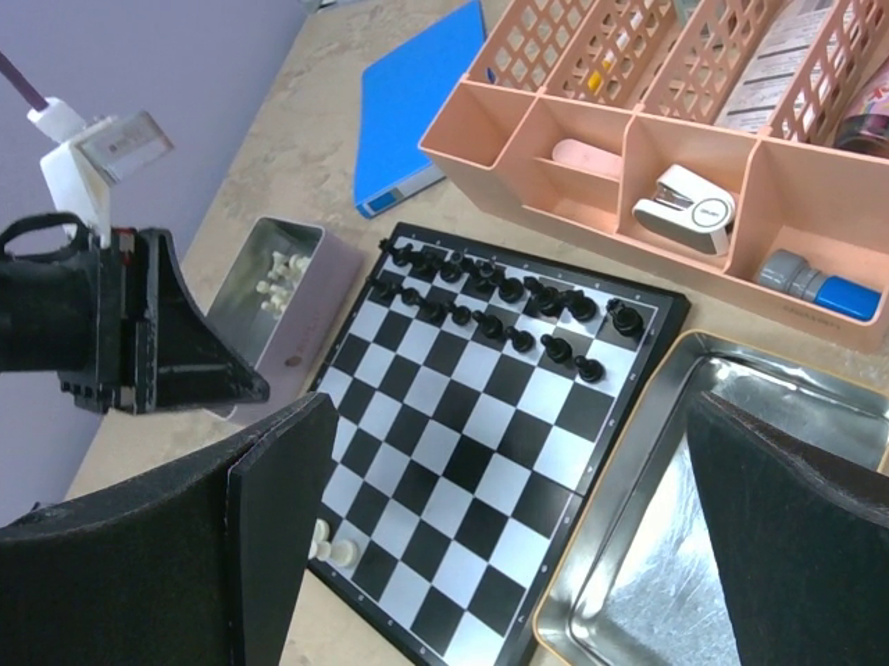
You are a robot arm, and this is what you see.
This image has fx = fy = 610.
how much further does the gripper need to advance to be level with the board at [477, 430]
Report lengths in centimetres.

13.2 cm

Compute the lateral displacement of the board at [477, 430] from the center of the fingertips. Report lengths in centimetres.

2.5 cm left

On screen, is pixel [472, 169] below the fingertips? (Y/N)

N

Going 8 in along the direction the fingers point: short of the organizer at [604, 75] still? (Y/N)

Y

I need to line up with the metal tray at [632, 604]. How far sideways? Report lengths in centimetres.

6.8 cm right

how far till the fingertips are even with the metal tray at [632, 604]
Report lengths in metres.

0.015 m

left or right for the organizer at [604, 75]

Right

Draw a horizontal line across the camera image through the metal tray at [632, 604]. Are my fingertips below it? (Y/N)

N

